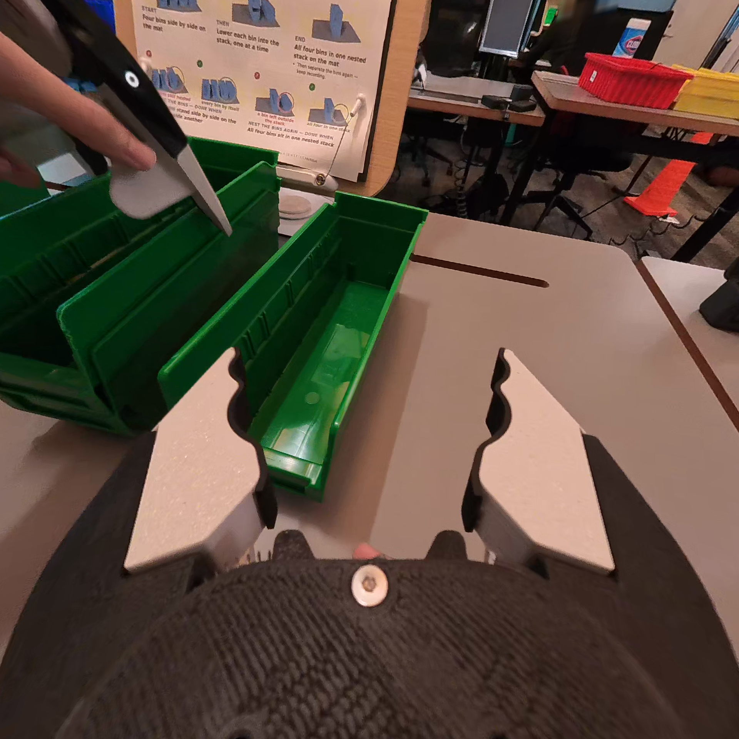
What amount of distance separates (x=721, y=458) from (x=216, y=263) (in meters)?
0.49

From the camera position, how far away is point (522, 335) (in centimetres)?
37.0

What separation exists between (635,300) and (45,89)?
0.60m

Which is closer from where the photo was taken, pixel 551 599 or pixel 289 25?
pixel 551 599

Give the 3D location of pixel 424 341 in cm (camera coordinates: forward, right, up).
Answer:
(35.0, 6.2, 3.2)

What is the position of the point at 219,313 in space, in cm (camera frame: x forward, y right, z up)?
(20.2, -9.8, 3.7)

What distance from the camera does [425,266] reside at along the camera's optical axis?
45.0cm

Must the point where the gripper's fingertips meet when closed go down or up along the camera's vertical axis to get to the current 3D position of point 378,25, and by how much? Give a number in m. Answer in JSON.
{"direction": "up", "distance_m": 0.331}

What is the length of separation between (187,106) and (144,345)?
33.5 centimetres

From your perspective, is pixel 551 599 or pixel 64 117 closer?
pixel 551 599

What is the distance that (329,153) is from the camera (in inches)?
13.67

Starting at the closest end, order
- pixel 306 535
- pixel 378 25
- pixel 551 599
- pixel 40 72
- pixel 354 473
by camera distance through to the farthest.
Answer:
1. pixel 551 599
2. pixel 40 72
3. pixel 306 535
4. pixel 354 473
5. pixel 378 25

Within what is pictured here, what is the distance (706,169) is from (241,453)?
534.8 cm

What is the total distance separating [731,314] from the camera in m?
0.40

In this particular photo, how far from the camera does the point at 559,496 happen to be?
2.65 inches

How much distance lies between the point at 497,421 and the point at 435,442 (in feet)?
0.58

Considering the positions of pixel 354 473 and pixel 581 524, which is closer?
pixel 581 524

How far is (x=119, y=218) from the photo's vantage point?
0.27 metres

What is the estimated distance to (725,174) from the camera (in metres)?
3.15

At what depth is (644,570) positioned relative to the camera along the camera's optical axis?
5.5cm

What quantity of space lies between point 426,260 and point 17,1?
0.40 metres

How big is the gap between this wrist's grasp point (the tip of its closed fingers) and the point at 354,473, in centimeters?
13.5

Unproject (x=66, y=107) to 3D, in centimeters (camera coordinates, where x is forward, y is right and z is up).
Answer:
(15.2, -14.8, 12.8)

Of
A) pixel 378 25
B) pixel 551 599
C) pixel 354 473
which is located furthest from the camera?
pixel 378 25

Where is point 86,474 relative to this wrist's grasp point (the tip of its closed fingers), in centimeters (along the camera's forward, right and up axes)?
(7.6, -20.8, -9.2)

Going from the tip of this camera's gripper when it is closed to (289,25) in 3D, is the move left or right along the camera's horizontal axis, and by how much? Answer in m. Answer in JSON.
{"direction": "left", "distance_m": 0.084}

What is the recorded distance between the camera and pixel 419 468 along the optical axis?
254 mm
